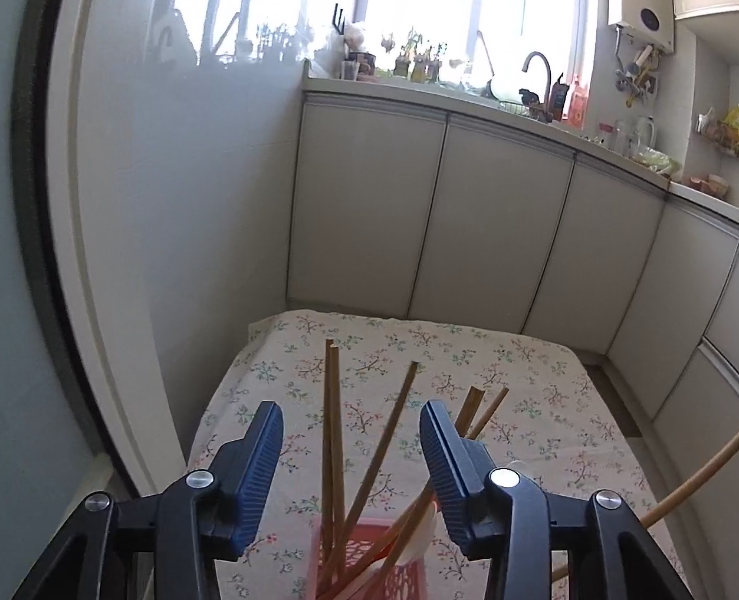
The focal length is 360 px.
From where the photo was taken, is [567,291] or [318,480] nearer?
[318,480]

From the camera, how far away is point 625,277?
1.042 meters

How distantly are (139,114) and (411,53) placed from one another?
1383 millimetres

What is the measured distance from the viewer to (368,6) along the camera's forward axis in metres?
1.252

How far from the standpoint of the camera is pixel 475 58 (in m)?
1.318

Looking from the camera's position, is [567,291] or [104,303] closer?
[104,303]

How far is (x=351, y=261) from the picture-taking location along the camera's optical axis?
1108 mm

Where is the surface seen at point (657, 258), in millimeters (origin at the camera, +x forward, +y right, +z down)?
(947, 984, -154)

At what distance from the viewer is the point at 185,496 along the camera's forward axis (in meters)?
0.065

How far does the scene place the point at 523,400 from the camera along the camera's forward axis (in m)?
0.525

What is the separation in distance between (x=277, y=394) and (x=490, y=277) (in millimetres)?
832

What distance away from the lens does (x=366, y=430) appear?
0.433m

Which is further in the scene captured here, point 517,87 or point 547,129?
point 517,87

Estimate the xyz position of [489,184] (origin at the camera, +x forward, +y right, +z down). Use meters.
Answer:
(0.968, 0.344, -0.331)

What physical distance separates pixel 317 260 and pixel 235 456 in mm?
1054

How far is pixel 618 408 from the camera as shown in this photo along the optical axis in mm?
1023

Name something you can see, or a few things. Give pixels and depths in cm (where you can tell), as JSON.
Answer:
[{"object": "chopstick", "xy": [335, 433]}, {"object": "pink basket", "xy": [372, 595], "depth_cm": 19.4}, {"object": "white spoon", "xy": [425, 536], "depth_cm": 19.3}]

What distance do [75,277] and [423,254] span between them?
0.996m
